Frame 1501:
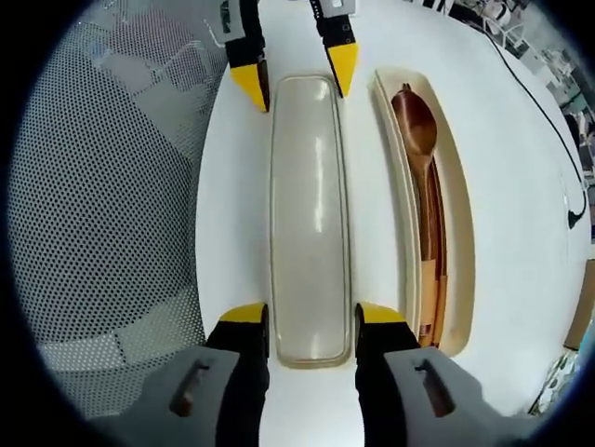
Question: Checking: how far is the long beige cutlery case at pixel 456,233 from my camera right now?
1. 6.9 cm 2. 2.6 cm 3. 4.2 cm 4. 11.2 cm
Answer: 4. 11.2 cm

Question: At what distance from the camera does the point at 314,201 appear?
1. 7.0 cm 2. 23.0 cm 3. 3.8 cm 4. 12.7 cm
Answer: 4. 12.7 cm

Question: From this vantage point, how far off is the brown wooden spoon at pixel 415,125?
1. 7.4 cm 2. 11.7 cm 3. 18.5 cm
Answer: 2. 11.7 cm

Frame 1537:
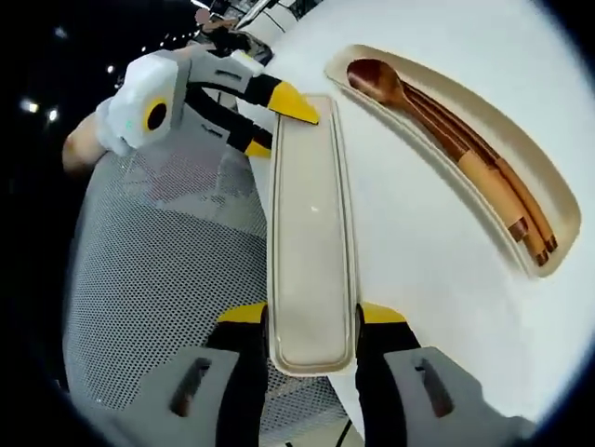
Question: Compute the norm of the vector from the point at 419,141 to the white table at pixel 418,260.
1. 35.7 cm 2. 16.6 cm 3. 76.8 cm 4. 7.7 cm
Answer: 4. 7.7 cm

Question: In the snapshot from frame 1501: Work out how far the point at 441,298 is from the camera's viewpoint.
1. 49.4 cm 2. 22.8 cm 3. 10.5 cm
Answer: 3. 10.5 cm

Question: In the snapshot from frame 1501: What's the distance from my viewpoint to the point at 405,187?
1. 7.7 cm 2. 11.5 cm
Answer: 2. 11.5 cm

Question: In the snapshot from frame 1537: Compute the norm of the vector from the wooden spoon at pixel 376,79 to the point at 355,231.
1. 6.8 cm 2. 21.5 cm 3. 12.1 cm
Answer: 3. 12.1 cm

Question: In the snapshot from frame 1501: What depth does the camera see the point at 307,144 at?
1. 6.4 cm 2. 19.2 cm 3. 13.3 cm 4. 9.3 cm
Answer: 3. 13.3 cm

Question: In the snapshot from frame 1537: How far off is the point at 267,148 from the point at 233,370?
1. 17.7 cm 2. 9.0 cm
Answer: 1. 17.7 cm

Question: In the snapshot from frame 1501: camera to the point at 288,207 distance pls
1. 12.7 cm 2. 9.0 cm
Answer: 1. 12.7 cm

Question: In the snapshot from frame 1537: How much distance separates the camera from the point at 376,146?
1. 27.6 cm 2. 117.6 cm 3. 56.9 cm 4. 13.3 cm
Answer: 4. 13.3 cm

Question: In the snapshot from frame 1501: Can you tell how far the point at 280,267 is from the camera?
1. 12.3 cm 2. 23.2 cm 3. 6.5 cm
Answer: 1. 12.3 cm

